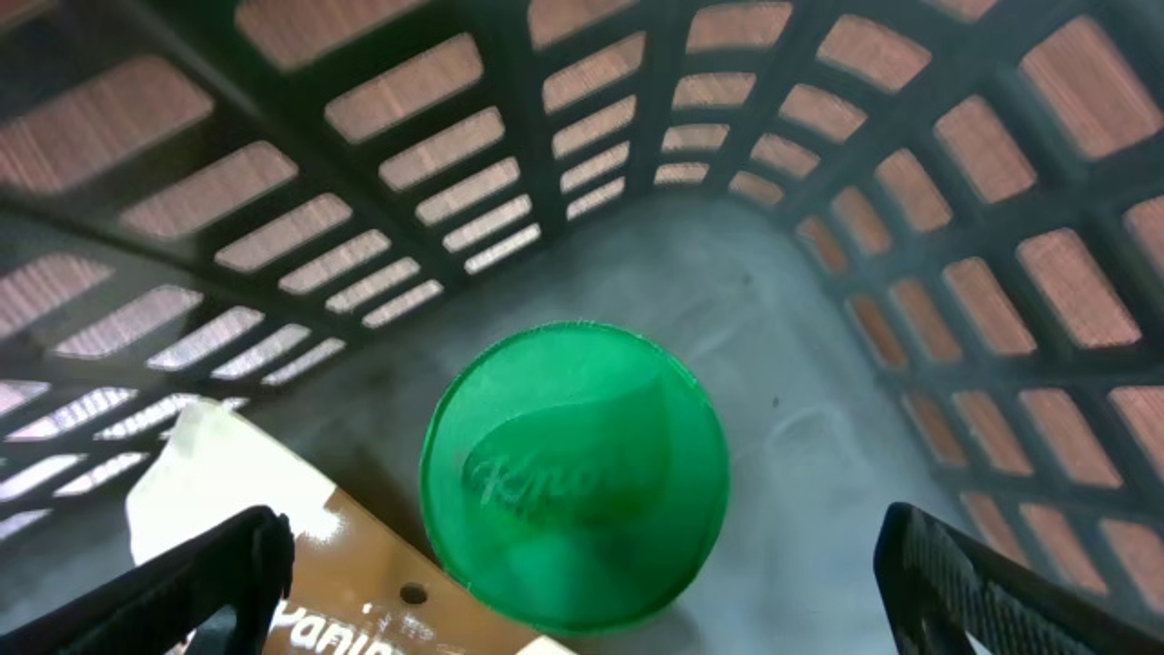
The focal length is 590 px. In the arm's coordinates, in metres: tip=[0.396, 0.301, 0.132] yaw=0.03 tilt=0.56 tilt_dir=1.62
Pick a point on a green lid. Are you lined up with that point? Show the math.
Green lid: at (575, 484)
Spot straight below the gripper: (579, 504)
Offset right in the image ≈ -0.001 m
Offset up in the image ≈ 0.004 m
Image right, in the arm's axes = (cos(yaw), sin(yaw)) = (cos(0.03), sin(0.03)) = (1.000, 0.030)
Image up, in the arm's axes = (-sin(yaw), cos(yaw)) = (-0.030, 1.000)
Move = offset right × image right + offset up × image up = -0.001 × (1.000, 0.030) + 0.004 × (-0.030, 1.000) = (-0.001, 0.004) m
Goal = tip + move = (0.396, 0.301) + (-0.001, 0.004) = (0.395, 0.305) m
Length of the move = √((-0.001)² + 0.004²) = 0.004 m
Lined up (within 0.02 m)? 0.004 < 0.02, so yes
